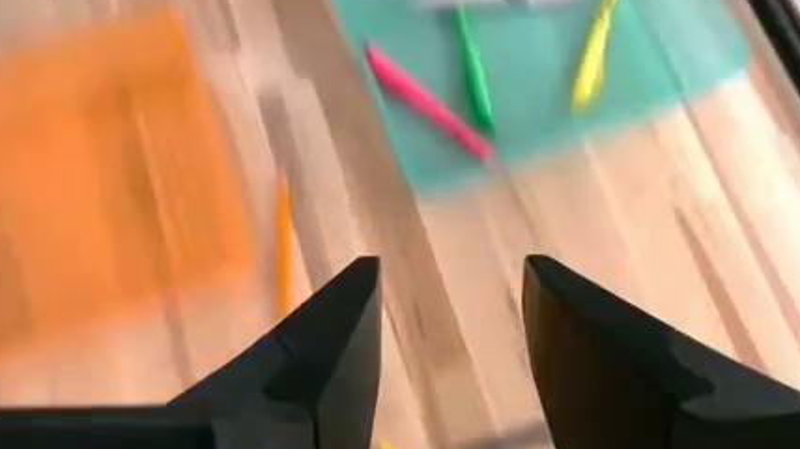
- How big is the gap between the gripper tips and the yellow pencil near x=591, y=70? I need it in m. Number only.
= 0.40
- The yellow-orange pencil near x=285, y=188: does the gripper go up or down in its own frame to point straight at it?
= down
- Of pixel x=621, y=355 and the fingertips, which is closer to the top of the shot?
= The fingertips.
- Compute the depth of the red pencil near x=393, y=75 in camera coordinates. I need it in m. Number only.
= 0.46
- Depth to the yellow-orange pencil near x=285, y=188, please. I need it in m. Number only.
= 0.44
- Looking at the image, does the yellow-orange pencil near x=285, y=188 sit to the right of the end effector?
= No.
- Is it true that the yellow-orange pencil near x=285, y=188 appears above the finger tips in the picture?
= Yes.
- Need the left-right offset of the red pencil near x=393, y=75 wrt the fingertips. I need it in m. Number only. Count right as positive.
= -0.02
